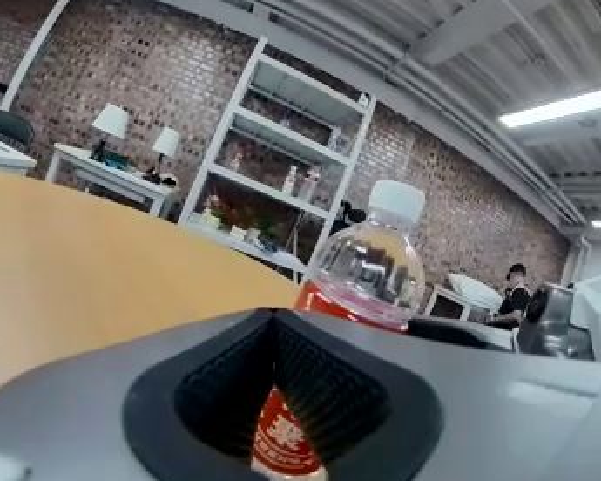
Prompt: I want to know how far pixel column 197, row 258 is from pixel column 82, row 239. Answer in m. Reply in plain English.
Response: I get 0.28 m.

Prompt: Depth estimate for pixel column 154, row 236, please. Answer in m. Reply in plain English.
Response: 0.63 m.

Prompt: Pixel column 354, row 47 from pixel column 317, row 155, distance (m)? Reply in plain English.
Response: Just about 1.15 m.

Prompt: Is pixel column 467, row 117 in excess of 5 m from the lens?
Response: nope

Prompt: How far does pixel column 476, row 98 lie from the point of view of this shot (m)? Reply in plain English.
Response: Roughly 2.48 m.

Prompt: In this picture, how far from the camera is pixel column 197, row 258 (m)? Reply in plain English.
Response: 0.63 m.

